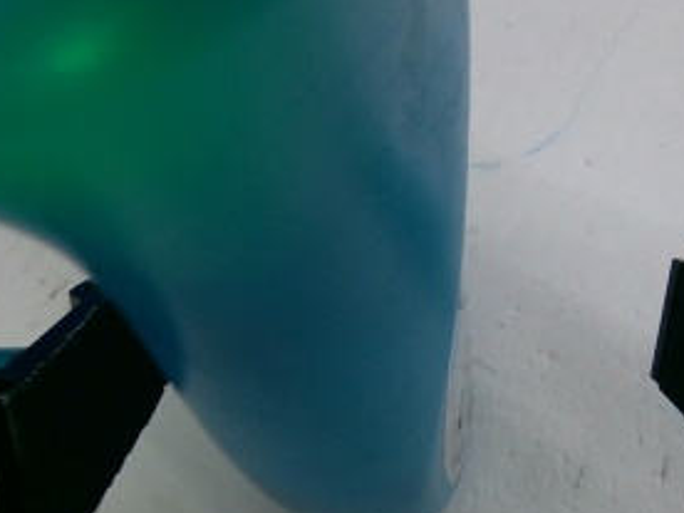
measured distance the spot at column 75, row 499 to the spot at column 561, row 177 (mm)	171
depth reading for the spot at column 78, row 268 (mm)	203
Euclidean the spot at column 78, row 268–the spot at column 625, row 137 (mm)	207
